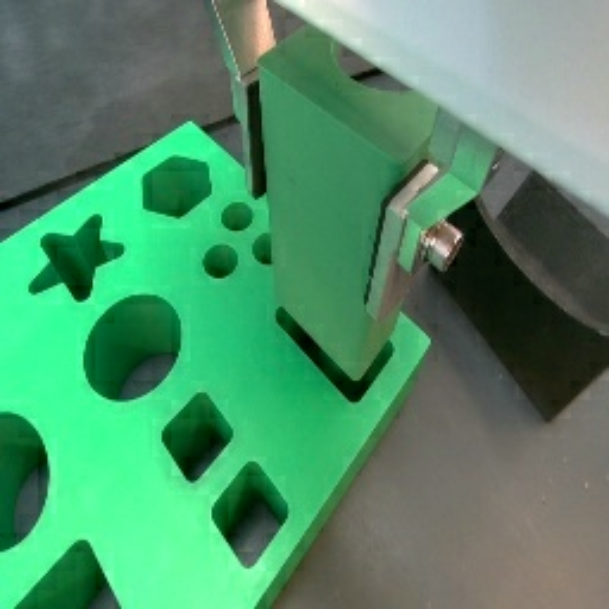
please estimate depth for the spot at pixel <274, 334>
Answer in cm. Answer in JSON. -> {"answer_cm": 21.1}
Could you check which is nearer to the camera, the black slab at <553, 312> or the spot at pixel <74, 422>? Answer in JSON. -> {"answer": "spot at pixel <74, 422>"}
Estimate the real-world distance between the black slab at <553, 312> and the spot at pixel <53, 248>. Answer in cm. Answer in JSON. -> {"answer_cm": 31.8}
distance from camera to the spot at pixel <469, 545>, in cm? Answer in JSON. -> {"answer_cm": 20.9}
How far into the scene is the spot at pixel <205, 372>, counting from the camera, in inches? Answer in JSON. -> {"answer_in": 7.8}
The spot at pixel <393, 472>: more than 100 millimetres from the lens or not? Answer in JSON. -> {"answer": true}
